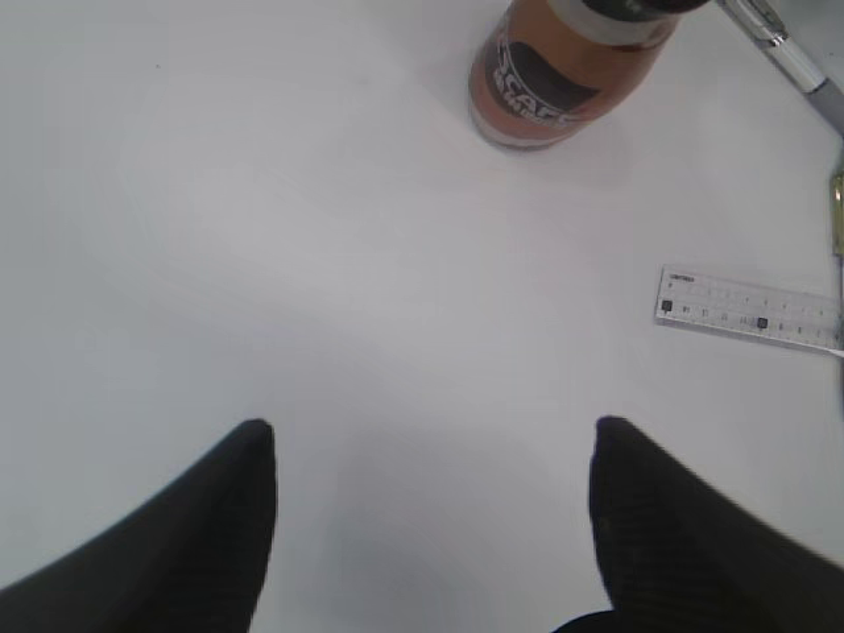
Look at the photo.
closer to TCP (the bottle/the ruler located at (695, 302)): The bottle
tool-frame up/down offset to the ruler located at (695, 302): 0.049 m down
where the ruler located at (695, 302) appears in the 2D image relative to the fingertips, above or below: Above
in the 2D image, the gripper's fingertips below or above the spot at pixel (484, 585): Above
